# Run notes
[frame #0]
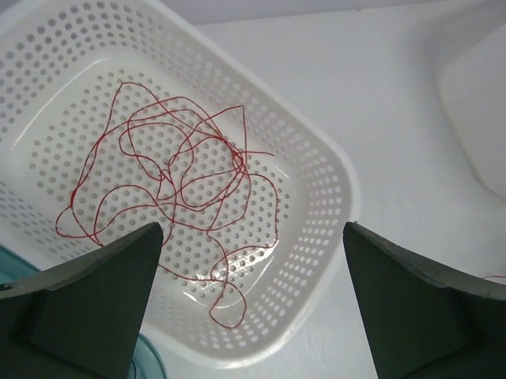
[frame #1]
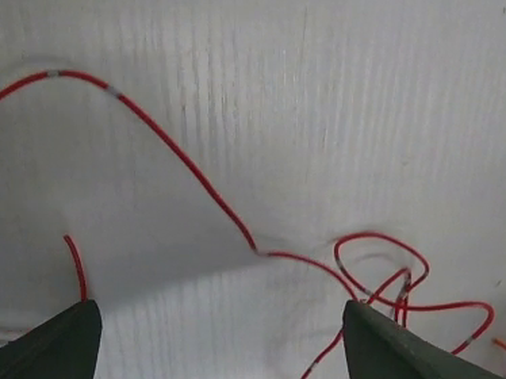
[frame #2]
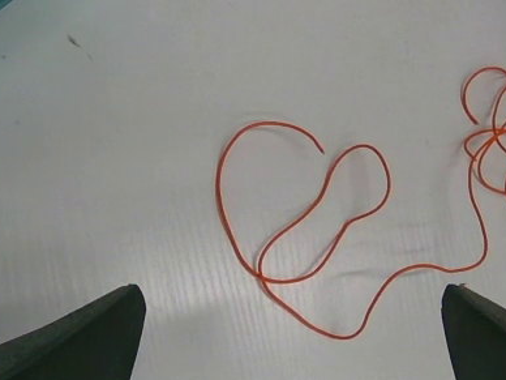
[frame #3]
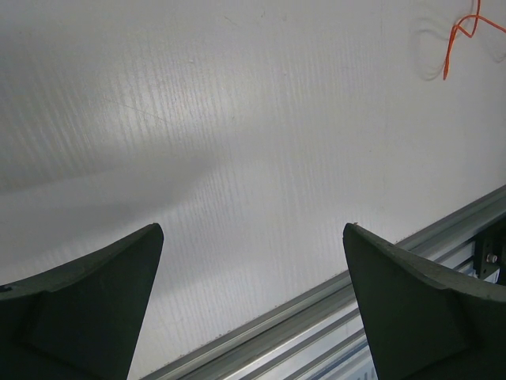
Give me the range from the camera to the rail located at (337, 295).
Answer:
29.2 cm
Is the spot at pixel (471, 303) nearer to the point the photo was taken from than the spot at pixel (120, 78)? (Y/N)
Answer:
Y
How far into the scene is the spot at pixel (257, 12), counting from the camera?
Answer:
18.9 cm
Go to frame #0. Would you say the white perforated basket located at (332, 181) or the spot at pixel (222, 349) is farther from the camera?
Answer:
The white perforated basket located at (332, 181)
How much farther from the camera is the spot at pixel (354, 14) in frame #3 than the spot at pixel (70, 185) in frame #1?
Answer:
8.6 cm
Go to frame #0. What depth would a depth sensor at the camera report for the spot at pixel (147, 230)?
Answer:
13.2 cm
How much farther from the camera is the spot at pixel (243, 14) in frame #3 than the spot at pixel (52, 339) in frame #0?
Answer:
11.5 cm
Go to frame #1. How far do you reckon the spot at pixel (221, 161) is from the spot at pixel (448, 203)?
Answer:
8.7 cm
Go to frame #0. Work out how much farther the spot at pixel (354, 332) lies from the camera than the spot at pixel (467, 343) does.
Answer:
31.5 cm
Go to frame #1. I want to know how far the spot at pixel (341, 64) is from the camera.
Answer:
16.0 cm
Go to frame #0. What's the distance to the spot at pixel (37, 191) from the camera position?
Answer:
31.1 cm
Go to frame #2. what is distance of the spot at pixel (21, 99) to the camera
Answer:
26.1 cm
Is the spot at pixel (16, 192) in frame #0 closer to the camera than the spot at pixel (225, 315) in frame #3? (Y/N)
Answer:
N
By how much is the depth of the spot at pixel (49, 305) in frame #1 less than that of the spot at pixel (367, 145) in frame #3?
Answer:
11.8 cm
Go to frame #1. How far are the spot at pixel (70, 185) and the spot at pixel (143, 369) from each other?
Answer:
6.3 cm
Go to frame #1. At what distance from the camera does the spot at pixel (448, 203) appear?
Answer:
19.1 cm
